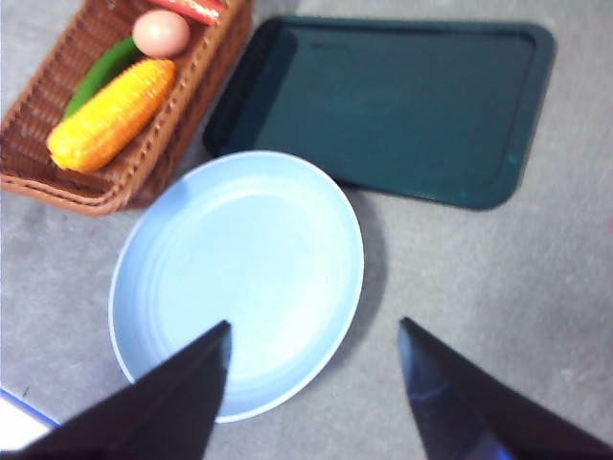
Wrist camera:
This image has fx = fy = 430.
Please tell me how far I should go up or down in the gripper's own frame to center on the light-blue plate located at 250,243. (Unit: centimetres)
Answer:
Down: 6.4 cm
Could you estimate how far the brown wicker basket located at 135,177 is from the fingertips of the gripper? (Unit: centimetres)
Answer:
Approx. 26.0 cm
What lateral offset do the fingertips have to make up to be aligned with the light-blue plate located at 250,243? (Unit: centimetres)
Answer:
Left: 5.1 cm
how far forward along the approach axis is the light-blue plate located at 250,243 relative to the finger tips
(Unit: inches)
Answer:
Approx. 8.4 in
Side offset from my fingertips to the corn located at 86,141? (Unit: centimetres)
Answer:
Left: 19.5 cm
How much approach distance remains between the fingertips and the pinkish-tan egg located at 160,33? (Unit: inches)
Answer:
Approx. 14.1 in
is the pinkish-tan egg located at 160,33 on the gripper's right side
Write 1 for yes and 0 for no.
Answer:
0
